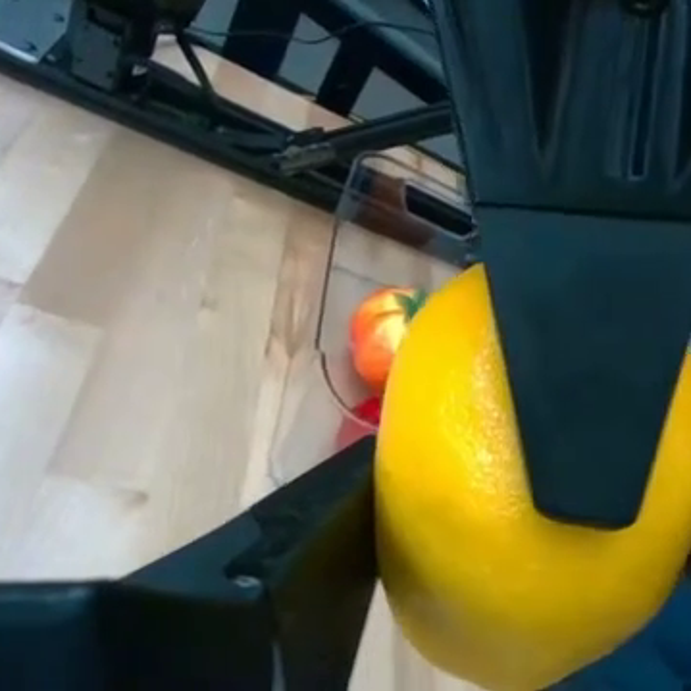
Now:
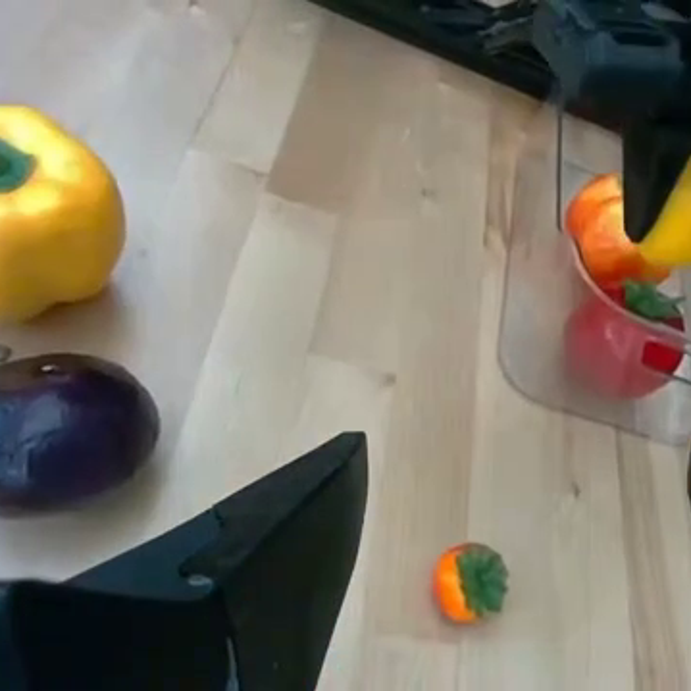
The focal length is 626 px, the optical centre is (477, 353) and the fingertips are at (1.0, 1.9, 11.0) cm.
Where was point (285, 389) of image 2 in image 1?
[9, 515]
